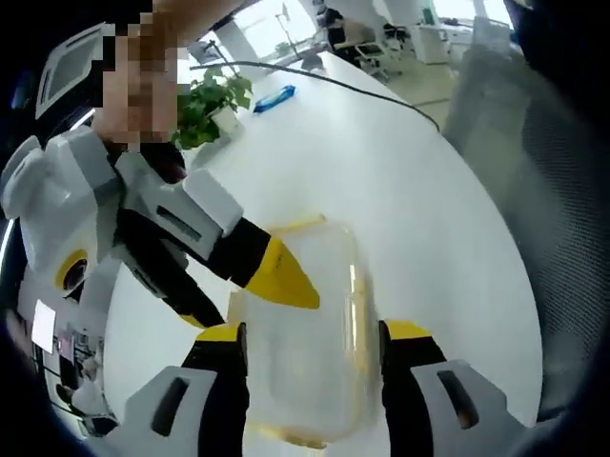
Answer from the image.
How far back from the lens is the potted plant @ <214, 95> in cm? Roughly is fine.
50

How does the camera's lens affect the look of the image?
The wide-angle lens gives a curved, distorted view with dark corners.

What's the depth of the spot at <393, 102> in this frame in cm? Roughly is fine.
37

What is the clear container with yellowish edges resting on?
the white table

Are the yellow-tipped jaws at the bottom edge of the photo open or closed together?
open, spread apart

Looking at this photo, would you say the white table @ <400, 181> is nearer to the camera than the spot at <465, 219>?
No.

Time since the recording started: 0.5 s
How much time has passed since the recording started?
0.5 s

